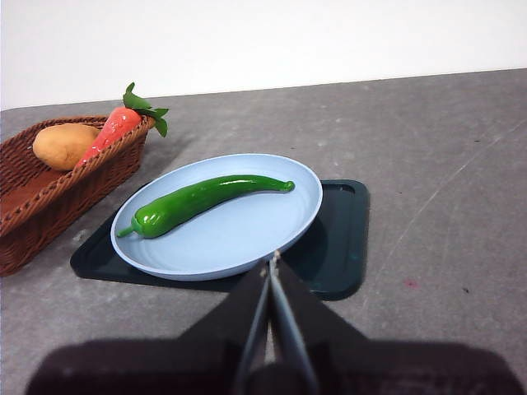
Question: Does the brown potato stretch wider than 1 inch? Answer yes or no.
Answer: Yes.

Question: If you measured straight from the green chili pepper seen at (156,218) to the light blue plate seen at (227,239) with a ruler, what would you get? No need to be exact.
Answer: About 3 inches.

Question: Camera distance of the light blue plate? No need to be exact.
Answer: About 14 inches.

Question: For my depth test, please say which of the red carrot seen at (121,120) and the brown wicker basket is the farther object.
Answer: The red carrot.

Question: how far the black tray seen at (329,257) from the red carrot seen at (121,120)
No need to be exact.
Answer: About 13 inches.

